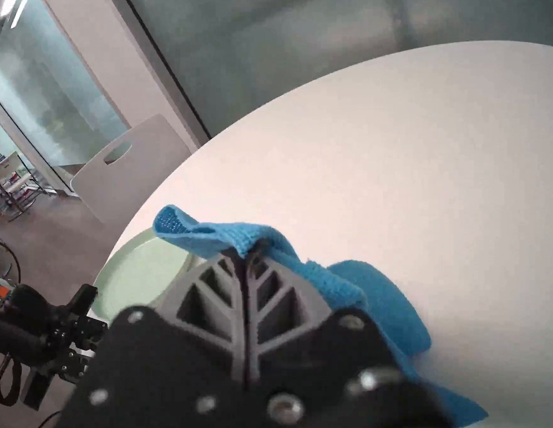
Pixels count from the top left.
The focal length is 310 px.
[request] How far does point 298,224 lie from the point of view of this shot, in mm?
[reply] Roughly 415 millimetres
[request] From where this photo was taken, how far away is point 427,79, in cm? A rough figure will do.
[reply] Roughly 55 centimetres
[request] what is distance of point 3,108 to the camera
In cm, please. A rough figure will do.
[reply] Roughly 296 centimetres
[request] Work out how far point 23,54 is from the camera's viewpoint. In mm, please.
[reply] Roughly 1908 millimetres
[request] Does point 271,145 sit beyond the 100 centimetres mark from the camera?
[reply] No
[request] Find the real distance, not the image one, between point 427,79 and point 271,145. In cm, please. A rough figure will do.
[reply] Roughly 32 centimetres
